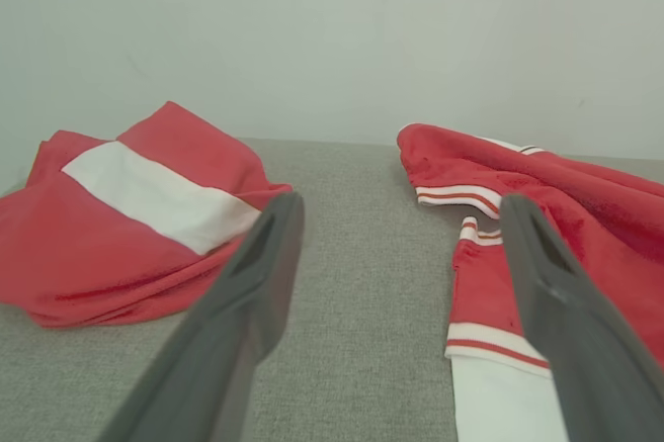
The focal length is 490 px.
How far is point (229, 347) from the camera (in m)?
0.074
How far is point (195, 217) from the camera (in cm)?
27.6
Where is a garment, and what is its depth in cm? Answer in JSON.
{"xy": [110, 242], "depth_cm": 27.2}
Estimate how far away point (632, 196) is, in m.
0.318
